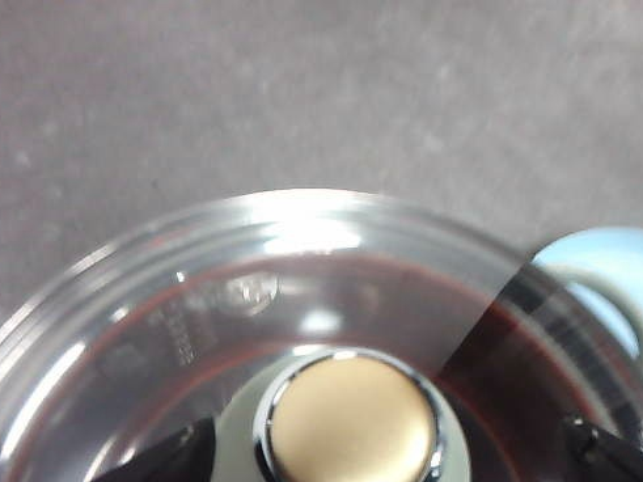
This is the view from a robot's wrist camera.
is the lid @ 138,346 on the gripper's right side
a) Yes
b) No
b
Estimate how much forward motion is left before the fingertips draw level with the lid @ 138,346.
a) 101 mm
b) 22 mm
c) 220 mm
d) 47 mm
a
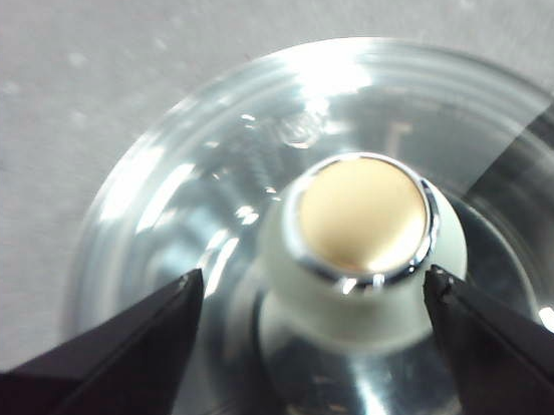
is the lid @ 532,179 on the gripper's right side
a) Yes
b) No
a
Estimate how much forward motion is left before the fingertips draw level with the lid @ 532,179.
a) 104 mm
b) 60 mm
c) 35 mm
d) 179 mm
a
